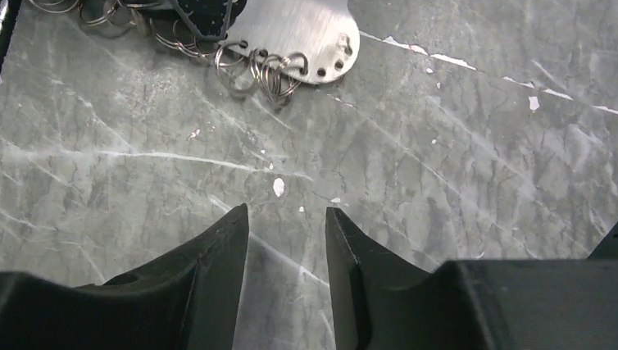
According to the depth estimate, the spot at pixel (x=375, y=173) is 17.8 centimeters from the camera.
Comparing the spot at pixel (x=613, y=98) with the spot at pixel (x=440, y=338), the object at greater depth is the spot at pixel (x=613, y=98).
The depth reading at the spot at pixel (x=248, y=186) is 16.9 centimeters.
